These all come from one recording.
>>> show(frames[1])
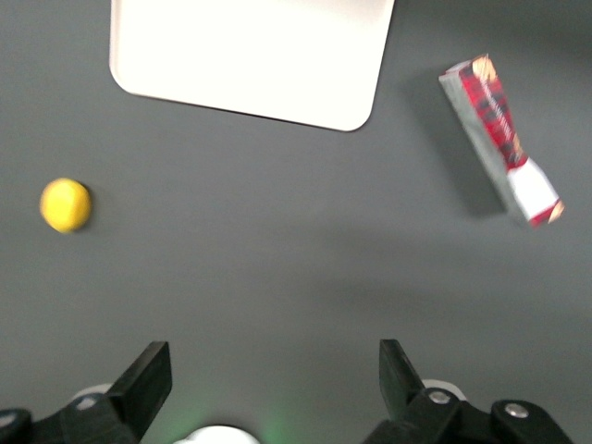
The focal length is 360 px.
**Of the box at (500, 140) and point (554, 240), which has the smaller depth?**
The box at (500, 140) is in front.

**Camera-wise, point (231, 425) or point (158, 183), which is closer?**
Point (158, 183) is closer.

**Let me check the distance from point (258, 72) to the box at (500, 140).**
It's about 348 mm.

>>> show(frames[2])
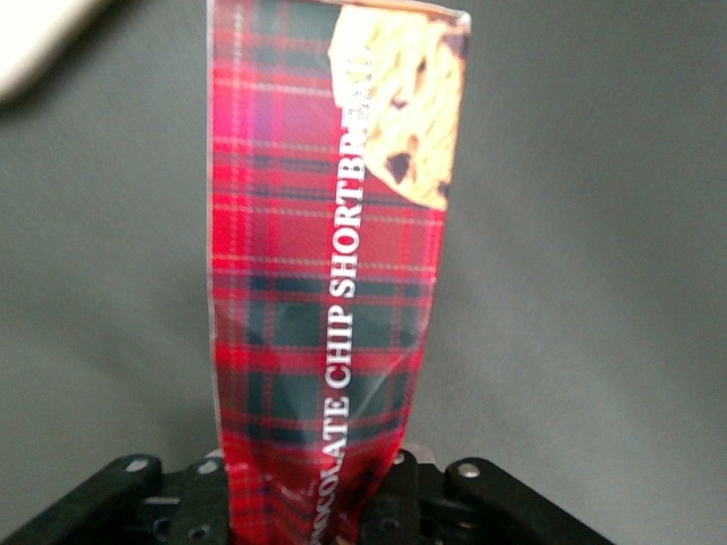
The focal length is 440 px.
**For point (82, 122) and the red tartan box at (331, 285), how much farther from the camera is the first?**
About 92 mm.

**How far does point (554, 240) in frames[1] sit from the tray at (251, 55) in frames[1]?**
547 mm or so.

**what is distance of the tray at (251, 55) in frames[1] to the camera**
Its depth is about 521 mm.

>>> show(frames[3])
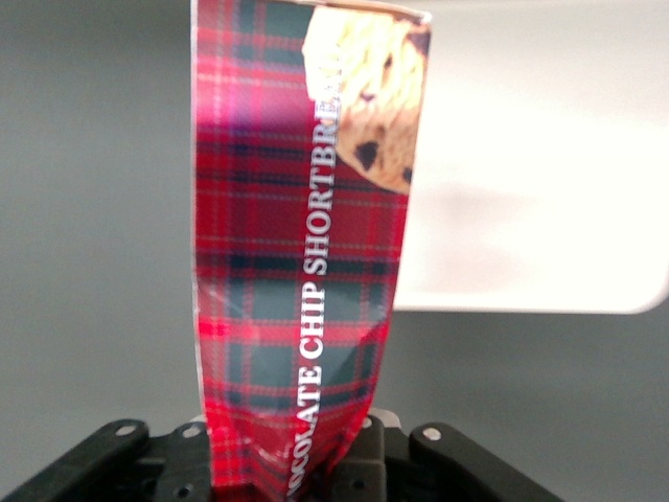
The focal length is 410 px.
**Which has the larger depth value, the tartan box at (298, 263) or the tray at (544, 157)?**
The tray is deeper.

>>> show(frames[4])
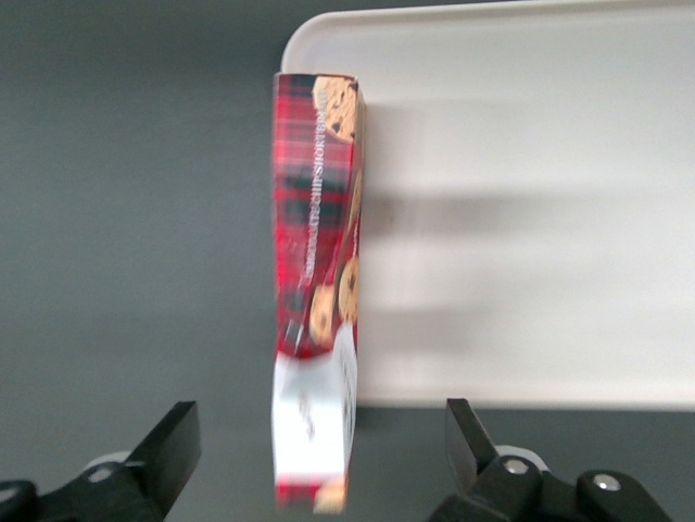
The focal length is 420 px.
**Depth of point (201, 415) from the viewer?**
It's 321 mm away.

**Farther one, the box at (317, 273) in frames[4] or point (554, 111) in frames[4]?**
I think point (554, 111) in frames[4].

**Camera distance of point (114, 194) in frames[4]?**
Somewhere near 295 mm.

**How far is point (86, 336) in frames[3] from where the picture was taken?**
Roughly 445 mm.

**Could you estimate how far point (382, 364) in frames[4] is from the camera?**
Roughly 300 mm from the viewpoint.

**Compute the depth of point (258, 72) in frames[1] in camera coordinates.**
Somewhere near 526 mm.

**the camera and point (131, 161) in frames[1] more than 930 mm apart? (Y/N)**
N

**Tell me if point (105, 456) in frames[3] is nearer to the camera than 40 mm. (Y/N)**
N

